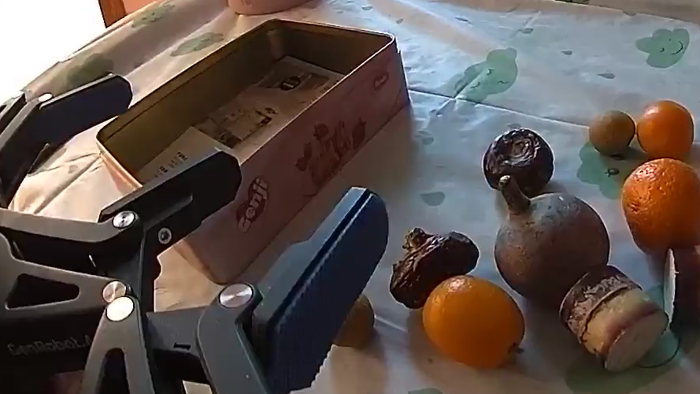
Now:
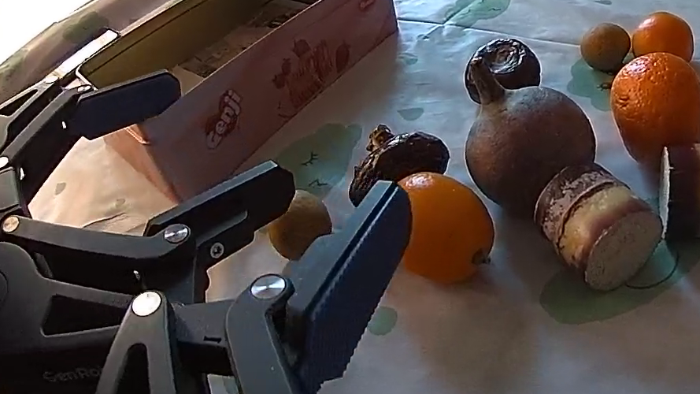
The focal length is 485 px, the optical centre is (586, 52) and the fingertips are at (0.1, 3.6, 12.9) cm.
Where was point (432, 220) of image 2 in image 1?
[472, 318]
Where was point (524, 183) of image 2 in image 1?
[550, 286]
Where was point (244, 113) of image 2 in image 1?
[270, 197]
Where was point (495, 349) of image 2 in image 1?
out of view
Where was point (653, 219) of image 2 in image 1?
[661, 317]
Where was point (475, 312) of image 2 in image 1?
[511, 392]
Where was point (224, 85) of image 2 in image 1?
[252, 174]
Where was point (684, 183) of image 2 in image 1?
[687, 284]
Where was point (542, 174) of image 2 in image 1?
[566, 279]
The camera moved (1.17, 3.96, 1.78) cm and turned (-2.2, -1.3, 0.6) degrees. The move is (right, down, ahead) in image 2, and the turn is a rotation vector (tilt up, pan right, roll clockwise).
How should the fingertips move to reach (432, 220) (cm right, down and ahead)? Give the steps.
Same point in image 1: (472, 318)
Lens distortion: too large to triangulate
Depth by eye: about 13.8 cm
Right of the camera: about -4.7 cm
Down from the camera: about 5.2 cm
From the fingertips = (right, down, depth) - fingertips = (-4.7, 5.2, 13.8) - (0.1, 3.6, 12.9) = (-4.8, 1.6, 0.9) cm
Between the fingers? maybe
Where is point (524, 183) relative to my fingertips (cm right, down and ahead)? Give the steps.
Same point in image 1: (550, 286)
Lens distortion: too large to triangulate
Depth by eye: about 15.4 cm
Right of the camera = (x - centre x) * depth / focal length = (524 - 586) * 15.4 / 485 = -2.0 cm
Down from the camera = (y - centre y) * depth / focal length = (183 - 52) * 15.4 / 485 = 4.2 cm
From the fingertips = (right, down, depth) - fingertips = (-2.0, 4.2, 15.4) - (0.1, 3.6, 12.9) = (-2.1, 0.6, 2.5) cm
Between the fingers? no
